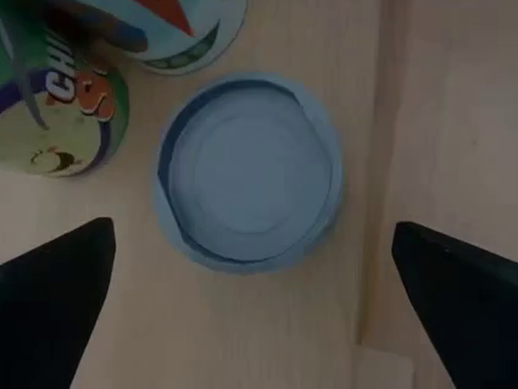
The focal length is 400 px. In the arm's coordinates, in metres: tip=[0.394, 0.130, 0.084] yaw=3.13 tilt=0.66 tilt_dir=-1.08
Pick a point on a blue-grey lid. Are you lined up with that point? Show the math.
Blue-grey lid: at (248, 192)
Where the gripper would land if it went straight down: (276, 243)
Error right in the picture ≈ -0.009 m
Error up in the picture ≈ 0.017 m
Picture right, in the arm's axes = (cos(yaw), sin(yaw)) = (cos(3.13), sin(3.13)) = (-1.000, 0.012)
Picture up, in the arm's axes = (-sin(yaw), cos(yaw)) = (-0.012, -1.000)
Move = error right * picture right + error up * picture up = -0.009 * (-1.000, 0.012) + 0.017 * (-0.012, -1.000) = (0.009, -0.017) m
Goal = tip + move = (0.394, 0.130) + (0.009, -0.017) = (0.403, 0.113) m
Distance to move = sqrt(0.009^2 + (-0.017)^2) = 0.019 m
Lined up (within 0.02 m)? 0.019 < 0.02, so yes
